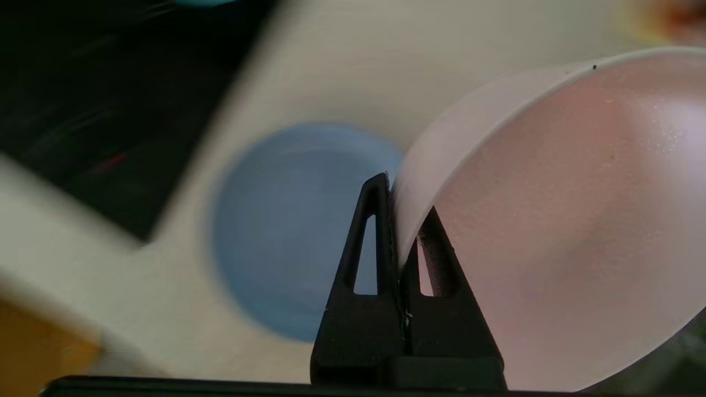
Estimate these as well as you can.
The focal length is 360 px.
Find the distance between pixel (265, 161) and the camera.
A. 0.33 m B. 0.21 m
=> A
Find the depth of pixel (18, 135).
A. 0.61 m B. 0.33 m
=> B
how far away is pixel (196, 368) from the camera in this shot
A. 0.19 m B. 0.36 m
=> B
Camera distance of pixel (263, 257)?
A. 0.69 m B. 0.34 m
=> B
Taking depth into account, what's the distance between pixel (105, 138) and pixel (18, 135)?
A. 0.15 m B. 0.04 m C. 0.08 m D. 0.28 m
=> C
